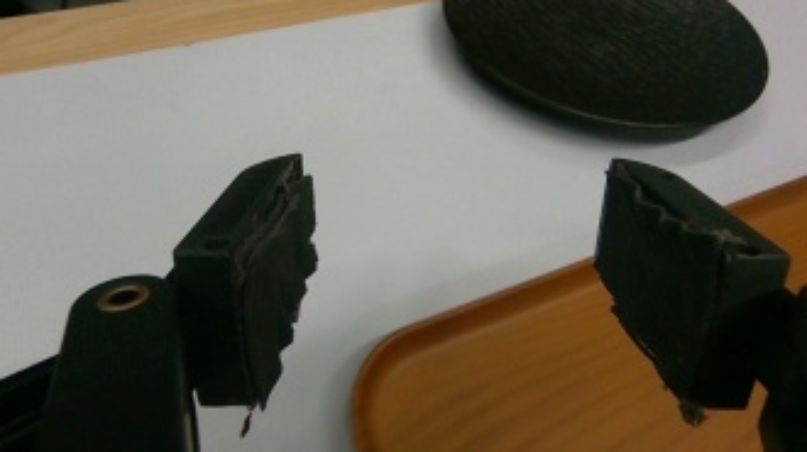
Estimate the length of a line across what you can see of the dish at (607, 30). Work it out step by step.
True span ≈ 20.5 cm
Edge pixels: (443, 3), (767, 68)
Span in pixels = √((767 - 443)² + (68 - 3)²) = 330 px
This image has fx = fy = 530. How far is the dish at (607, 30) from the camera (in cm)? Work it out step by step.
Depth = focal length × true span / span in pixels = 530 × 20.5 / 330 = 32.9 cm
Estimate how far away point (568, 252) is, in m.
0.249
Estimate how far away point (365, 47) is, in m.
0.341
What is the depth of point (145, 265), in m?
0.228
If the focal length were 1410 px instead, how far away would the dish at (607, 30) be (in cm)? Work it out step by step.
Depth = focal length × true span / span in pixels = 1410 × 20.5 / 330 = 87.6 cm
